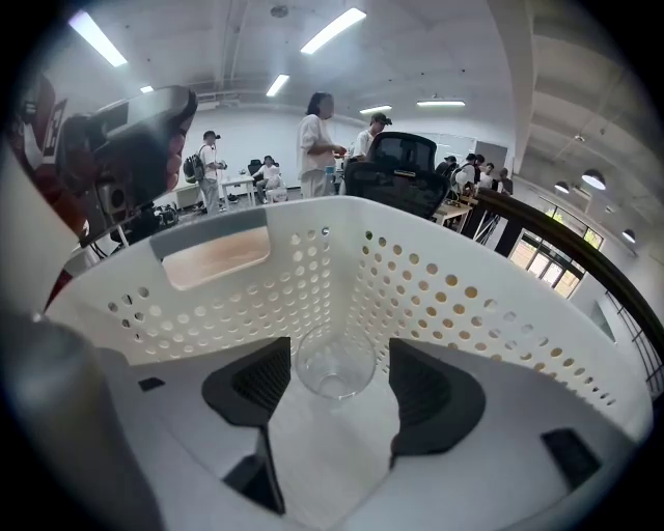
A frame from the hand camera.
depth at the surface at <242, 148>: 3.698 m
the surface at <274, 191> camera range: 0.440 m
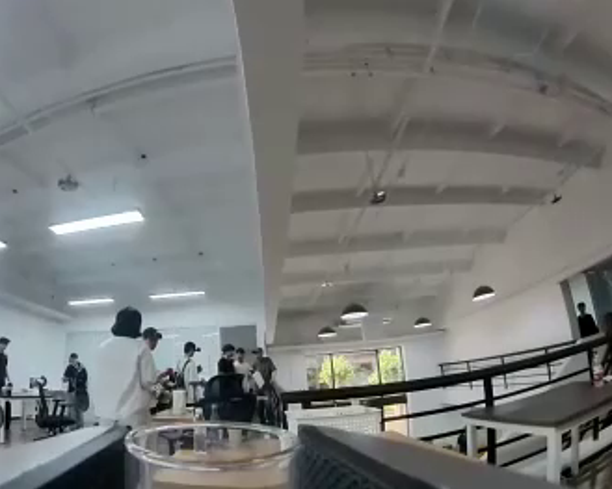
depth at the surface at <75, 186>: 2.009 m
the surface at <23, 222> camera range: 3.156 m
